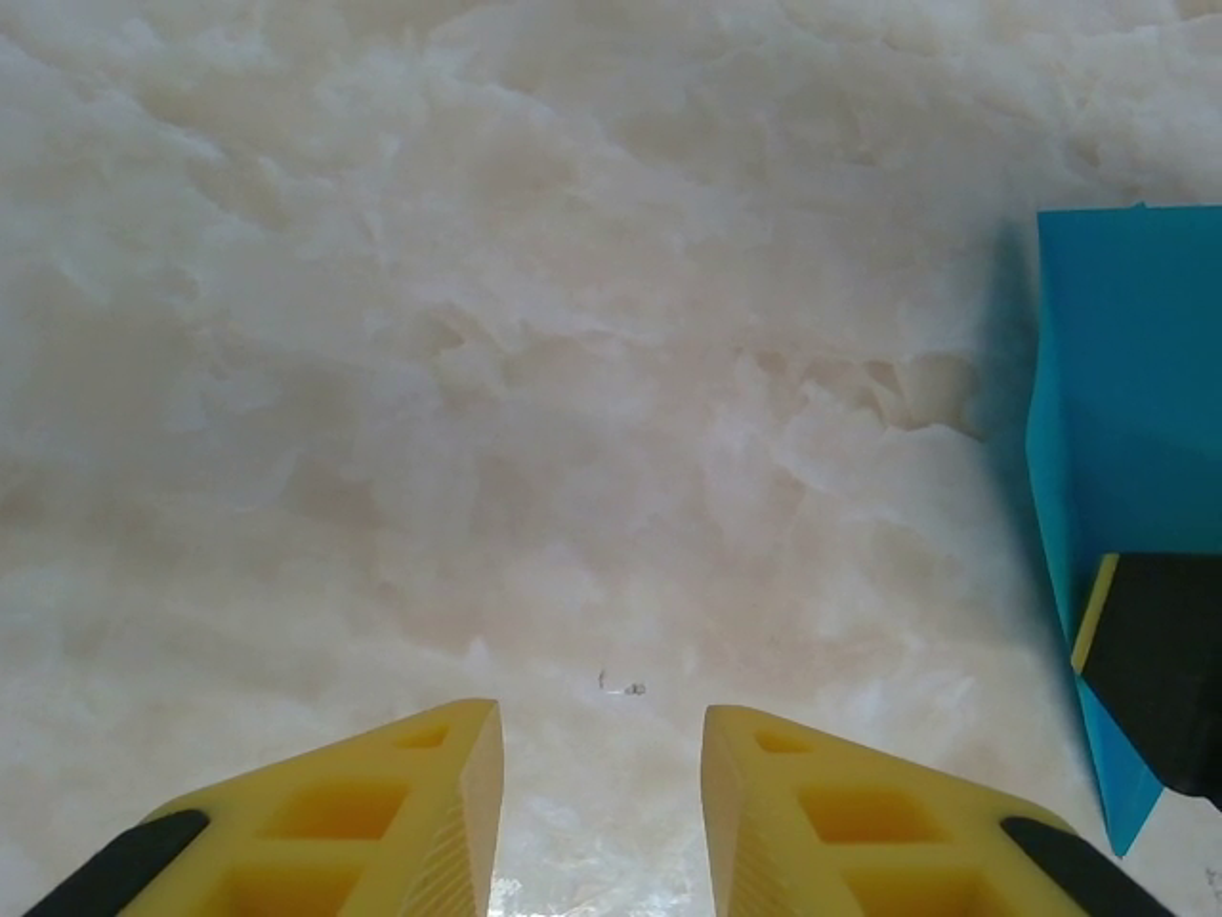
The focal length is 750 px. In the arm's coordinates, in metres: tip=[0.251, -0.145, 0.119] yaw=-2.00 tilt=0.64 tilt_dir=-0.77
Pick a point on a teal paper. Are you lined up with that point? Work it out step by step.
Teal paper: pixel (1127, 402)
Going straight down, the gripper lands at: (504, 649)
Offset right in the picture ≈ 0.187 m
Offset up in the picture ≈ 0.074 m
Picture right, in the arm's axes = (cos(yaw), sin(yaw)) = (cos(-2.00), sin(-2.00)) = (-0.416, -0.909)
Picture up, in the arm's axes = (-sin(yaw), cos(yaw)) = (0.909, -0.416)
Move = offset right × picture right + offset up × picture up = 0.187 × (-0.416, -0.909) + 0.074 × (0.909, -0.416) = (-0.011, -0.201) m
Target = tip + move = (0.251, -0.145) + (-0.011, -0.201) = (0.240, -0.346) m
Distance to move = √((-0.011)² + (-0.201)²) = 0.201 m
Lined up (within 0.02 m)? 0.201 ≥ 0.02, so no
